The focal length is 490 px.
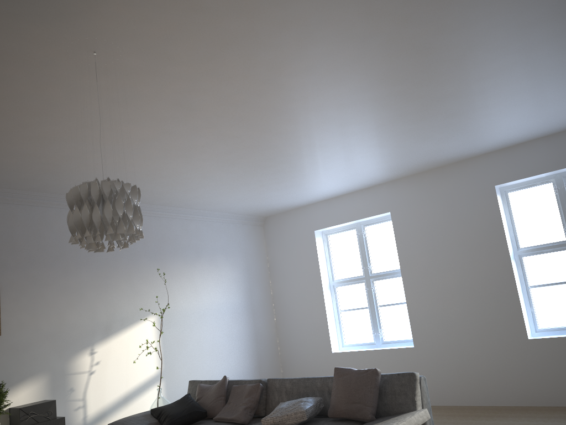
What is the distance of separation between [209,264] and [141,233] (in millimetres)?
4182

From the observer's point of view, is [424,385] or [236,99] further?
[424,385]

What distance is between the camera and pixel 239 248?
711 centimetres

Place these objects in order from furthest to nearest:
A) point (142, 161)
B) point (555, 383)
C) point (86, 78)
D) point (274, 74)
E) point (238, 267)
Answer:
point (238, 267) → point (555, 383) → point (142, 161) → point (274, 74) → point (86, 78)

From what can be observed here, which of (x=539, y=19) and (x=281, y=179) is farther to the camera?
(x=281, y=179)

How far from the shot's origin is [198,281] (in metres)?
6.35

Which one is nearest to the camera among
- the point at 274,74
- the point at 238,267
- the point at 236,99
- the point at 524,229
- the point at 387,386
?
the point at 274,74

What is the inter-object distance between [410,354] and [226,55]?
458 centimetres

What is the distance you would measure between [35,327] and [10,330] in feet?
0.73

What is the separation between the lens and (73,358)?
4.84m

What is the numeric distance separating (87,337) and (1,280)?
1013 mm

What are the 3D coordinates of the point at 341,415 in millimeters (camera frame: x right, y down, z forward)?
(451, 1493, 3755)

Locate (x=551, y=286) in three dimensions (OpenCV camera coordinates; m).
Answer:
(2.95, 0.73, 5.38)

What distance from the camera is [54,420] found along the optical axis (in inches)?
171

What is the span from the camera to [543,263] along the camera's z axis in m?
5.45

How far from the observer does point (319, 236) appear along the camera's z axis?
7.12m

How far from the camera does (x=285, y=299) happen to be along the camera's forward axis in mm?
7288

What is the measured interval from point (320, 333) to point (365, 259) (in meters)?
1.22

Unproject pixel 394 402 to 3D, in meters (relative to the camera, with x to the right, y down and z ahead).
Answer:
(0.84, 1.37, 3.68)

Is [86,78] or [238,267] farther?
[238,267]

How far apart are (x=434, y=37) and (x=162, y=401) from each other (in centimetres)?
428

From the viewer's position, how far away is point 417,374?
373 cm

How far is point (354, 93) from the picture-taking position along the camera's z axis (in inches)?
140
